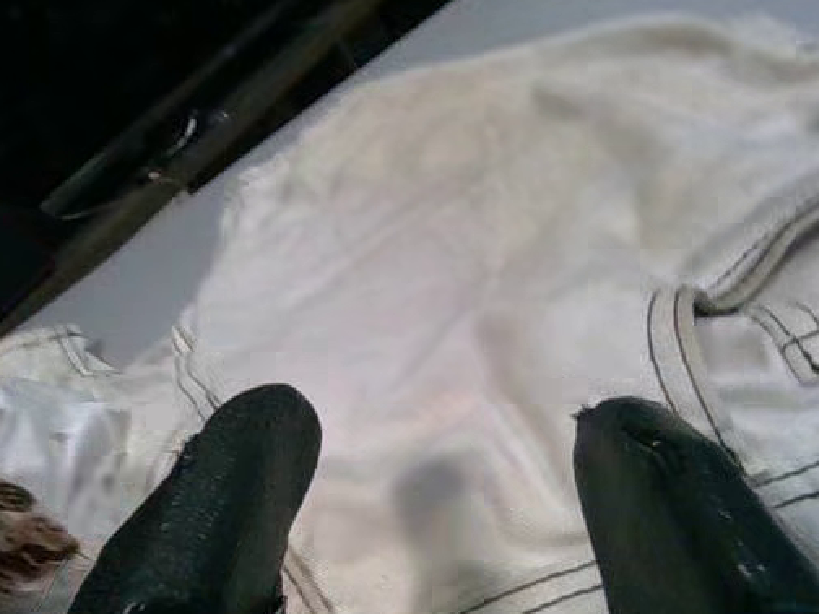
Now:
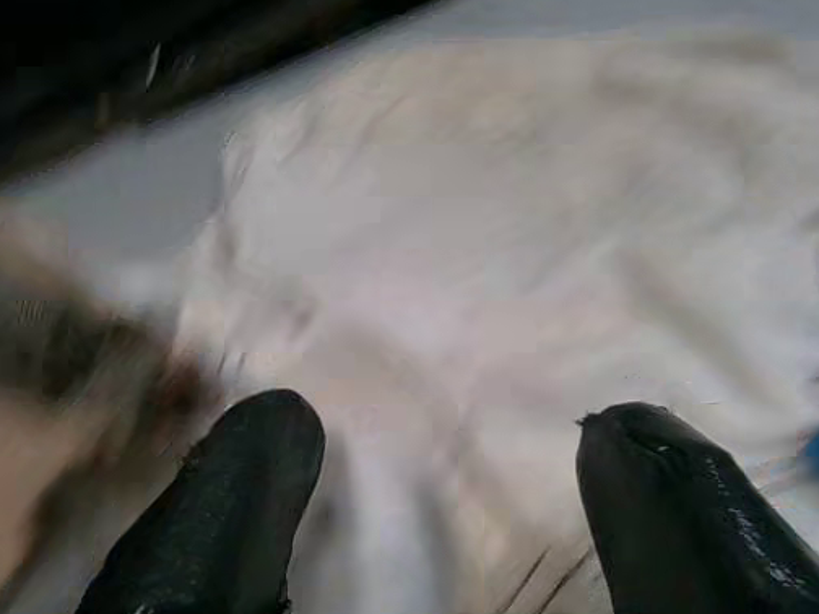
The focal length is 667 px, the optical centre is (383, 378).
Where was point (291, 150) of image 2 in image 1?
[270, 211]
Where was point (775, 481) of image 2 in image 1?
hidden
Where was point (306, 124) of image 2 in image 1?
[285, 180]
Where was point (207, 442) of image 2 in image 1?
on the gripper
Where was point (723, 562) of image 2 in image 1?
on the gripper
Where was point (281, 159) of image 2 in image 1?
[261, 223]
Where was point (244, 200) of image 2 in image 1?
[226, 272]
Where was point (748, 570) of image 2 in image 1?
on the gripper
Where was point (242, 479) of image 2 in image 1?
on the gripper
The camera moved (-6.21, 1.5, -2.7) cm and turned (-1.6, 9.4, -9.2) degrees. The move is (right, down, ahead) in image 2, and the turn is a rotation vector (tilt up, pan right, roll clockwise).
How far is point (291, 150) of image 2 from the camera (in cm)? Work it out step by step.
Same point in image 1: (270, 211)
Lens distortion: small
Without the rotation = (270, 211) rotated by (1.6, -9.4, 9.2) degrees = (184, 158)
Parallax in x = 184 - 291 = -107 px
Pixels from centre = 184 - 383 = -199 px
Depth = (focal length * move right - pixels from centre * move ahead) / parallax = (667 * (-6.21) - (-199) * (-2.7)) / (-107) = (-4142.07 - 537.3) / (-107) = -4679.37 / (-107) = 43.7 cm
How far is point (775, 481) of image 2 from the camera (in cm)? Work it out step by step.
Same point in image 1: hidden, so can't triangulate
Depth ≈ 16.5 cm
